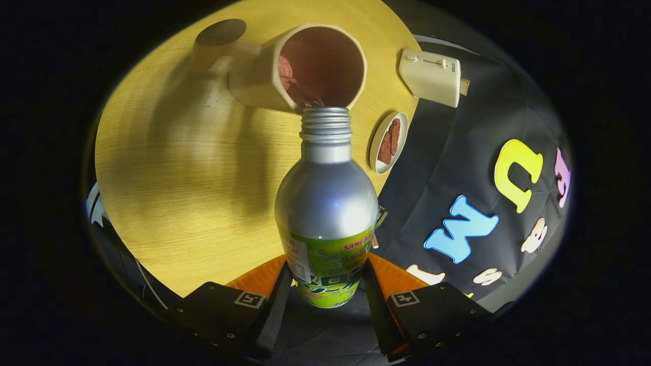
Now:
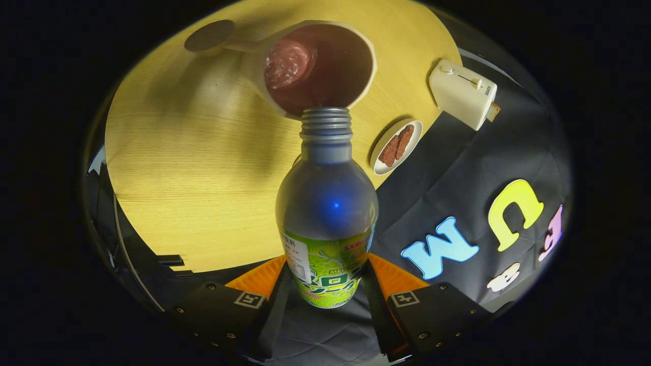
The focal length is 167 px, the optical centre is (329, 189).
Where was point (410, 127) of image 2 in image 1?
[396, 120]
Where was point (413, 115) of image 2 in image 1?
[396, 108]
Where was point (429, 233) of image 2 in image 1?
[445, 217]
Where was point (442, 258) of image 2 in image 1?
[466, 238]
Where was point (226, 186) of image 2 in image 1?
[237, 214]
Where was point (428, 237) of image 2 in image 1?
[445, 221]
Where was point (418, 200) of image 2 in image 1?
[424, 189]
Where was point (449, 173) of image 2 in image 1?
[445, 156]
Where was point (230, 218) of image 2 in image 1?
[248, 248]
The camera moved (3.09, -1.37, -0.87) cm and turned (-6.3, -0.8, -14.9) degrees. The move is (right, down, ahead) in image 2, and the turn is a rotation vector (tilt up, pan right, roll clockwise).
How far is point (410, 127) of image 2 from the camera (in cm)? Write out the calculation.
Match in image 1: (396, 120)
Lens distortion: too large to triangulate
Estimated depth ≈ 39.6 cm
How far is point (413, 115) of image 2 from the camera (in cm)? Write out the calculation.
Match in image 1: (396, 108)
Lens distortion: too large to triangulate
Estimated depth ≈ 38.3 cm
